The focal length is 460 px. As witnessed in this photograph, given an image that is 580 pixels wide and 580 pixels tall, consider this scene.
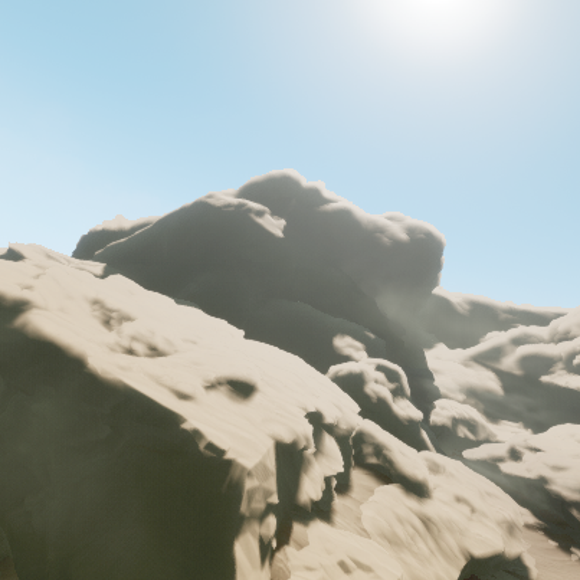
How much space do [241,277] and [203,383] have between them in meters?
32.6

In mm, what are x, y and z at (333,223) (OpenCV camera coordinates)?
(6098, -10352, 72460)

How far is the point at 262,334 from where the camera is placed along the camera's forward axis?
51.0 metres

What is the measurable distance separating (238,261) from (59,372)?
39.1 metres

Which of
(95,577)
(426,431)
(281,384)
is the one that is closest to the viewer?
(95,577)

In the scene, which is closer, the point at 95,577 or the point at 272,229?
the point at 95,577

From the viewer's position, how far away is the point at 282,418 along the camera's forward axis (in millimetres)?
23470

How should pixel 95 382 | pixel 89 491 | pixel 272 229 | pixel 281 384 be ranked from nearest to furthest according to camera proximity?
pixel 89 491, pixel 95 382, pixel 281 384, pixel 272 229

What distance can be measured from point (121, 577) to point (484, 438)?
202ft

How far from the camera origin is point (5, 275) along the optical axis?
24266 mm

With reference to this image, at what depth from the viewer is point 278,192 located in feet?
243

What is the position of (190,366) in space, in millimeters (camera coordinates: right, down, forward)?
(-5376, 3997, 23966)

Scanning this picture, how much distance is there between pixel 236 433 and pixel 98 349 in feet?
26.1

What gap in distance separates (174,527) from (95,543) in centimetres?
277

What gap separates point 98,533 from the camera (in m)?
16.0

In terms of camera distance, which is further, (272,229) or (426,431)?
(272,229)

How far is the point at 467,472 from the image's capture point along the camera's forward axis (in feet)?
120

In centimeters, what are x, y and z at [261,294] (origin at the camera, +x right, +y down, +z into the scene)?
(-418, 49, 6017)

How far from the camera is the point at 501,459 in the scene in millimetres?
50593

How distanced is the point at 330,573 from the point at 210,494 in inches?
252

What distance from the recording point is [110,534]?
15.9 m

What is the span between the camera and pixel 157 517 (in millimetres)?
16667

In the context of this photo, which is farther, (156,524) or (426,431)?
(426,431)
